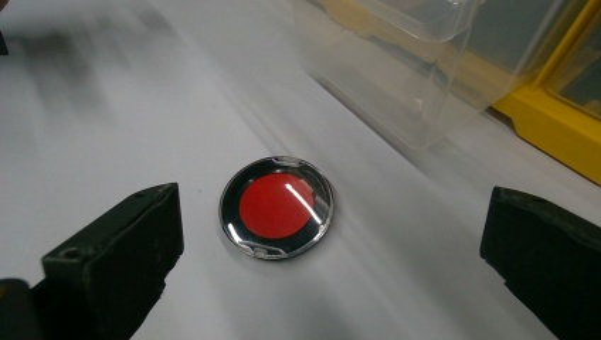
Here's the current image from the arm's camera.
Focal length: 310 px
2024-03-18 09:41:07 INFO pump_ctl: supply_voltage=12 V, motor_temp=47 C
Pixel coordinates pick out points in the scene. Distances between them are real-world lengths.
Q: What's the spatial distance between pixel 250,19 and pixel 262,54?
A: 0.063 metres
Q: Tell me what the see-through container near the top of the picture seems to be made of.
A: It seems to be made of clear plastic.
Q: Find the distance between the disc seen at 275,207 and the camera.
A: 0.167 metres
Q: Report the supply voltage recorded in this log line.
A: 12 V
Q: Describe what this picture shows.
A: A shiny black and red disc lies on a pale surface between two dark gripper fingers, with a clear container and a yellow-framed object behind it.
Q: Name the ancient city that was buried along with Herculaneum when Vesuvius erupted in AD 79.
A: Pompeii
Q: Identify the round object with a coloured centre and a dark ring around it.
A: It looks like a shiny disc, possibly a small round compact, with a red circle in the middle.
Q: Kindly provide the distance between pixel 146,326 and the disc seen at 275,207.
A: 0.083 metres
